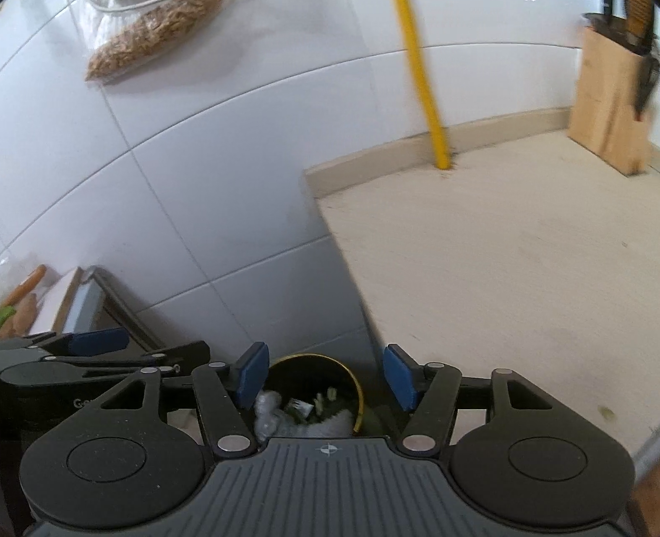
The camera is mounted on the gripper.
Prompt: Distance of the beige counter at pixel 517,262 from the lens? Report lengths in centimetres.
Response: 25.7 centimetres

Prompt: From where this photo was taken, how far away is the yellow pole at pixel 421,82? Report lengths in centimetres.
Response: 36.3 centimetres

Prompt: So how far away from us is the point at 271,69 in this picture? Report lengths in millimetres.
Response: 320 millimetres

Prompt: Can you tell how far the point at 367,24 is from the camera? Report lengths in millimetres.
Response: 311 millimetres

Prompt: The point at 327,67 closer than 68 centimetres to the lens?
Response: Yes

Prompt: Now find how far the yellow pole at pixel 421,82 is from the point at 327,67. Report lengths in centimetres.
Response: 13.0 centimetres

